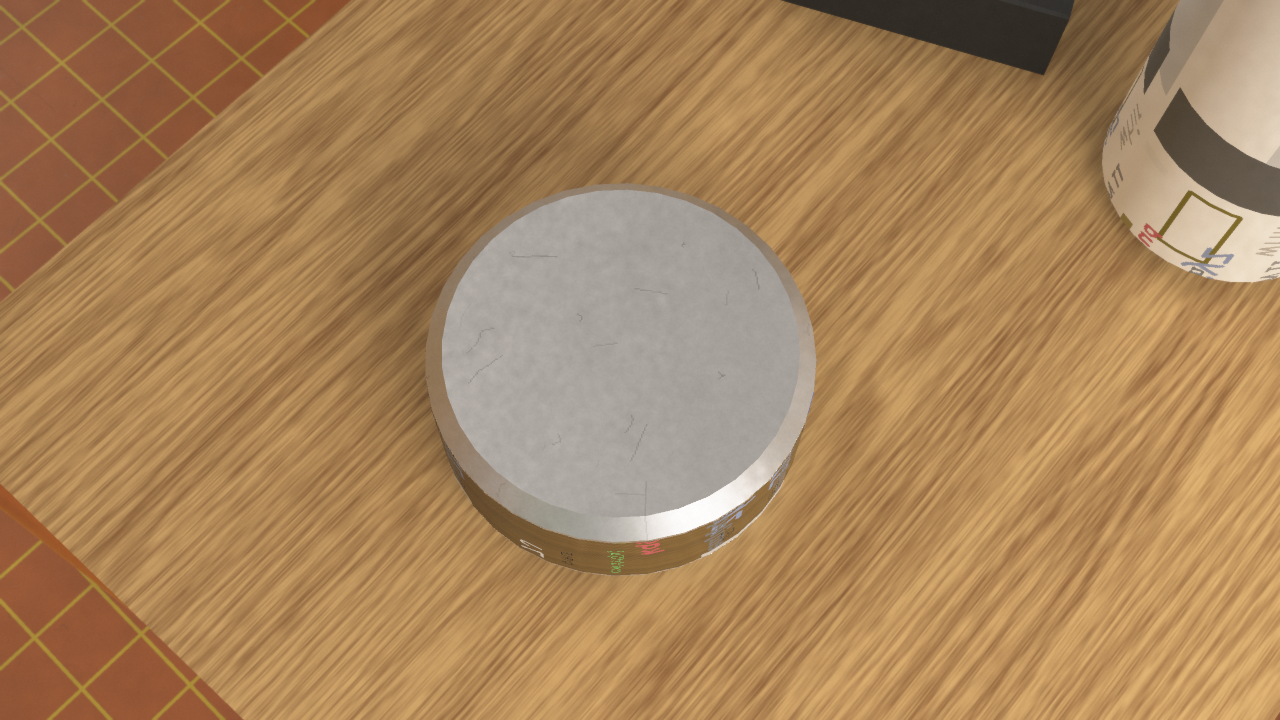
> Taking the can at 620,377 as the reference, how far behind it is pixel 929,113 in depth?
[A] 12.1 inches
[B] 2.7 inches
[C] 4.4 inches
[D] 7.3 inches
[B]
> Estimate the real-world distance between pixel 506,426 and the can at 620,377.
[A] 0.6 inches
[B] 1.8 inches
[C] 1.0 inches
[C]
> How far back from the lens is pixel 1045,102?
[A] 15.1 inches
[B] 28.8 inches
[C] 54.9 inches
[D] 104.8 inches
[A]
